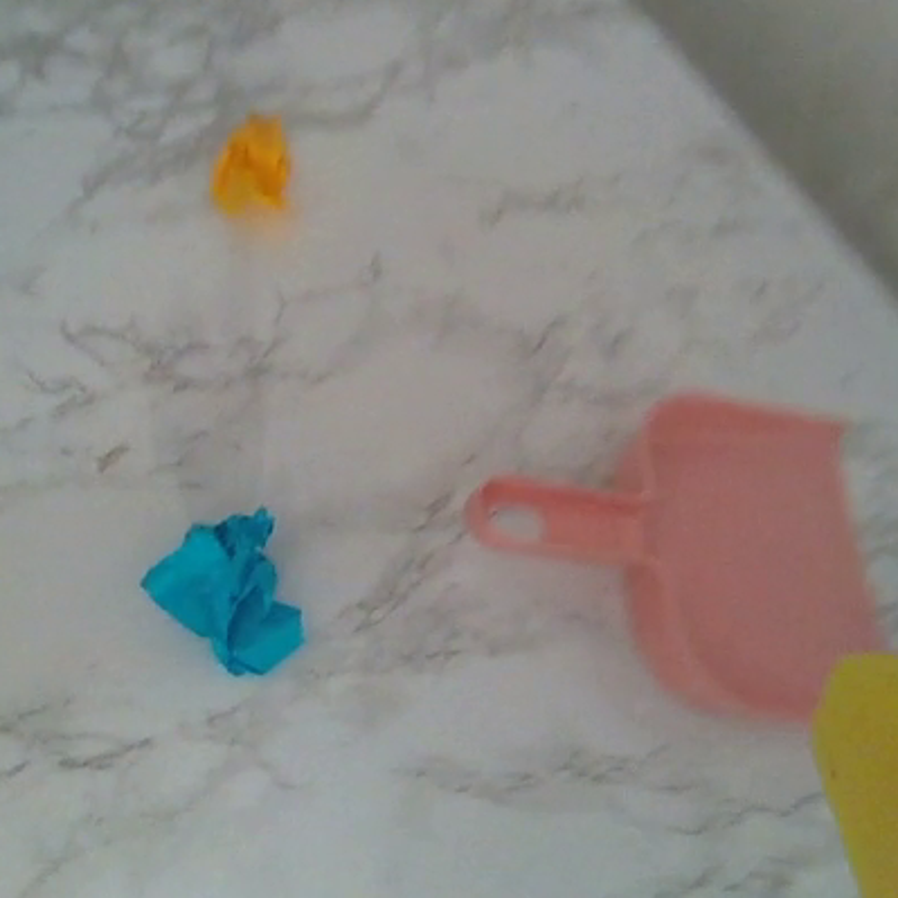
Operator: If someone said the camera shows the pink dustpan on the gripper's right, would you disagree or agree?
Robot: agree
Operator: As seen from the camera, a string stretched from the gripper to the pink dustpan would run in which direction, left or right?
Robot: right
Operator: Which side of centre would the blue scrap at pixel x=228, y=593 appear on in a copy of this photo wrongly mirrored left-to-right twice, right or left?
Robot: left
